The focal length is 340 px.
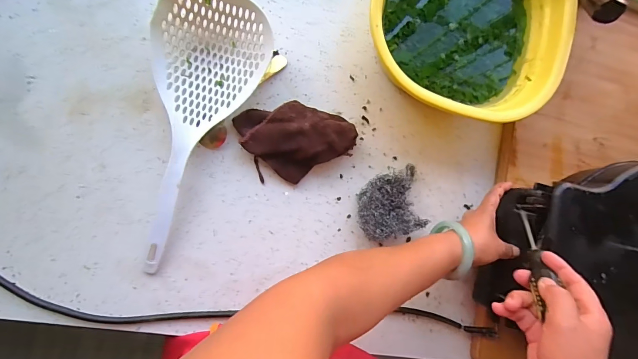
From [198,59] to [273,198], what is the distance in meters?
0.20

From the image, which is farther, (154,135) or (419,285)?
(154,135)

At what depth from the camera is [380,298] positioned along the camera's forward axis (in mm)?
276

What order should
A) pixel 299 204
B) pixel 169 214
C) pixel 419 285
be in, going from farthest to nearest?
pixel 299 204
pixel 169 214
pixel 419 285

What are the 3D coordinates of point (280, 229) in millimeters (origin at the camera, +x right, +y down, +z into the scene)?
(-51, 66, 448)

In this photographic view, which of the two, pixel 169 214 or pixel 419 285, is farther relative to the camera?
pixel 169 214

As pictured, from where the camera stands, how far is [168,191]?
41.0 centimetres

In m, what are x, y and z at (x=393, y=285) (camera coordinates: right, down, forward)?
(0.064, 0.091, 0.291)

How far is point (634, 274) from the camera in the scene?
1.275 ft

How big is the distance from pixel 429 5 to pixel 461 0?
47 millimetres

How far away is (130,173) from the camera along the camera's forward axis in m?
0.42

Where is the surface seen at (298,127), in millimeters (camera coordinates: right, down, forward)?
(-25, -63, 408)

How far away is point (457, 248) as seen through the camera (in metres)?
0.36

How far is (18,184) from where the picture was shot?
0.42m

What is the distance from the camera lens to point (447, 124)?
19.90 inches

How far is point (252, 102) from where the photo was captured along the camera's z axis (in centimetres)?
44.3

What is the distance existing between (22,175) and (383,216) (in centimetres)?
46.0

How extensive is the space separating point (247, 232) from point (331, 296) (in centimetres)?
22.4

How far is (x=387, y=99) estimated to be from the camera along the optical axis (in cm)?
48.0

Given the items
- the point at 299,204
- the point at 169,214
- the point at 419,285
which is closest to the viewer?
the point at 419,285

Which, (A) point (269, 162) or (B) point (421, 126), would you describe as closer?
(A) point (269, 162)

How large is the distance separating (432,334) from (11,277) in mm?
552

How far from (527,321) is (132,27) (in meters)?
0.56
